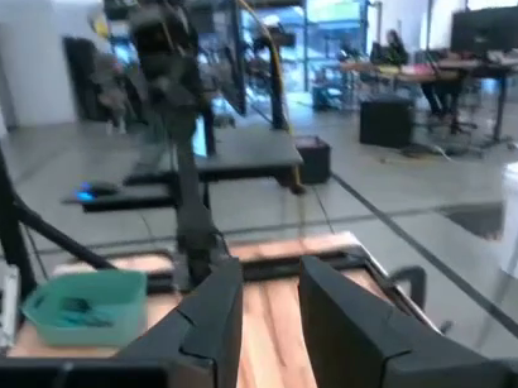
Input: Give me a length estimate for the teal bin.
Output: 21.5 cm.
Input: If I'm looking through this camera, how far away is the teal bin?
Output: 81.8 cm.
